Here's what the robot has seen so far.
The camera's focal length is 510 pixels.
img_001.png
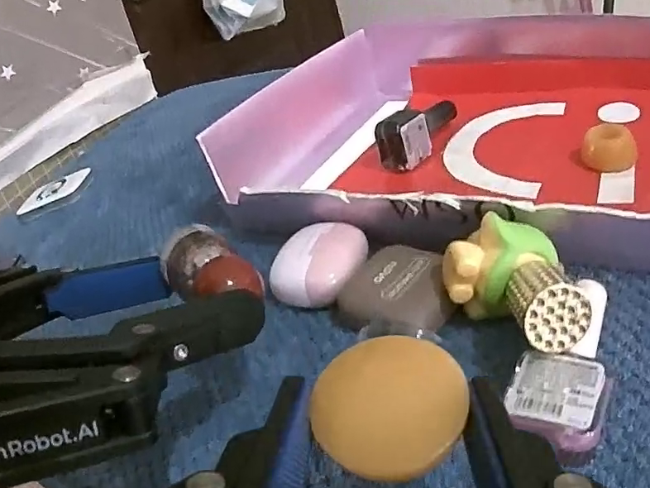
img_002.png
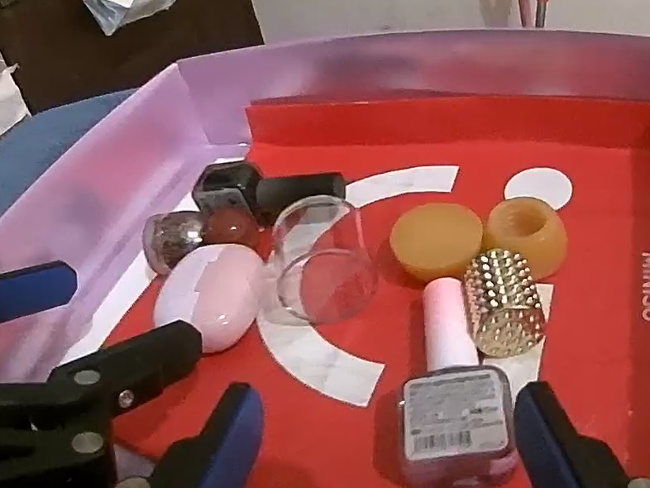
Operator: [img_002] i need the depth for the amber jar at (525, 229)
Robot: 20.3 cm
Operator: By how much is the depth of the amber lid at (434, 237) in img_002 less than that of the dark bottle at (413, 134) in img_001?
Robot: 12.4 cm
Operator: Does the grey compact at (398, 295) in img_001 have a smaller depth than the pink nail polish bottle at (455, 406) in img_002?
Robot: No
